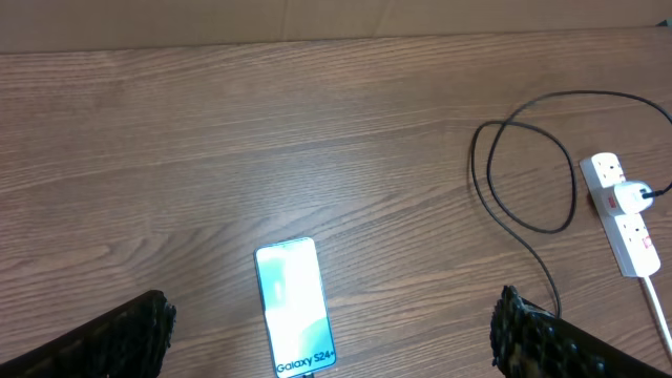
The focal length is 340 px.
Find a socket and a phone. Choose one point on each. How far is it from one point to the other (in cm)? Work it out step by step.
Socket: at (626, 231), depth: about 55.3 cm
Phone: at (288, 268), depth: about 43.0 cm
Difference in the image plane: about 53.6 cm
Depth difference = 55.3 - 43.0 = 12.3 cm
Straight-line distance = sqrt(difference in the image plane^2 + depth difference^2) = sqrt(53.6^2 + 12.3^2) = 55.0 cm
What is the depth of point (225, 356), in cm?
39.7
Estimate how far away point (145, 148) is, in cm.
43.0
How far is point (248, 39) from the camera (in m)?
0.492
